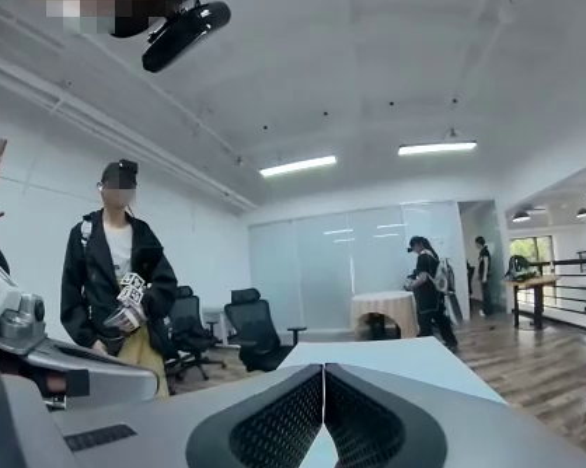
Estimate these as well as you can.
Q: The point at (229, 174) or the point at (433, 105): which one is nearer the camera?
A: point at (433, 105)
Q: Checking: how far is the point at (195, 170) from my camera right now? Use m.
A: 2.77
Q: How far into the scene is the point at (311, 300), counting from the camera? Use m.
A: 3.72
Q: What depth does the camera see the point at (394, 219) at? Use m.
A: 3.51
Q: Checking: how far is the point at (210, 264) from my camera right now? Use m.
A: 3.44
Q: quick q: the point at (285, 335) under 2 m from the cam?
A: no
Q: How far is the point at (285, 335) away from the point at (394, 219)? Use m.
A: 2.89
